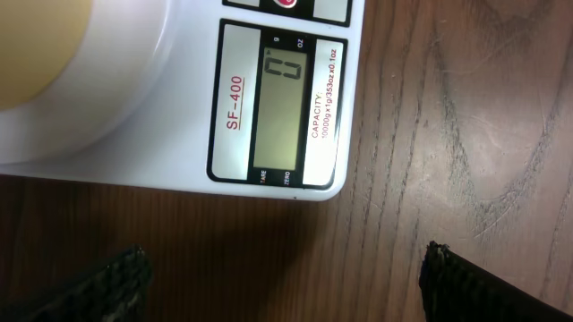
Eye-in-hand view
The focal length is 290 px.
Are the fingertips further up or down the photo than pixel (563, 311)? In the photo, the fingertips appear further up.
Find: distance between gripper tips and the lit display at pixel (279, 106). About 6.6 cm straight-line.
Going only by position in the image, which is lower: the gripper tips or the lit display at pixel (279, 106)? The gripper tips are lower in the image.
